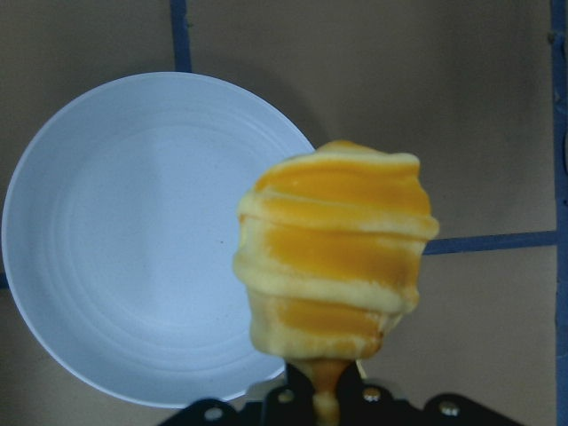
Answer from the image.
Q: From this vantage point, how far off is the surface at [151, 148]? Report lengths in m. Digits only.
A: 0.262
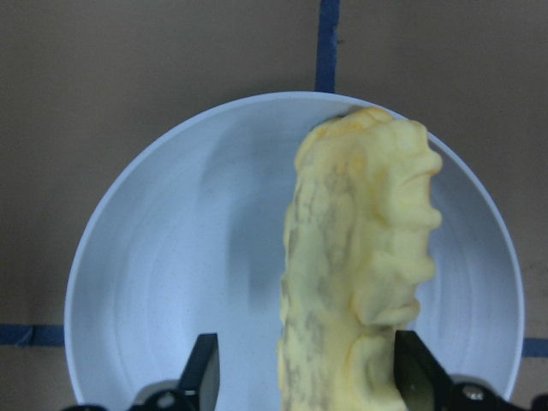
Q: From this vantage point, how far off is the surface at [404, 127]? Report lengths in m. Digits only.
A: 0.157
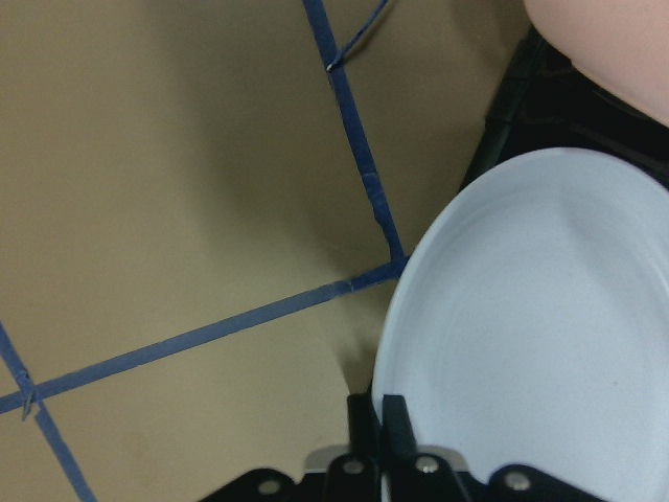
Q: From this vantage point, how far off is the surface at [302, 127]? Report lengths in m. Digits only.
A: 0.273
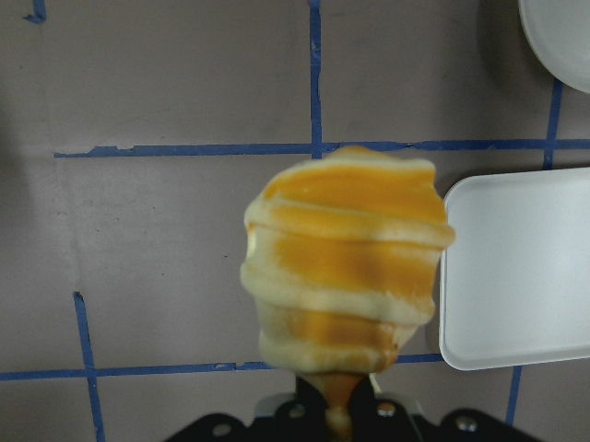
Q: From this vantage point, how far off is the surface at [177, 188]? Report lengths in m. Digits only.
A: 0.419
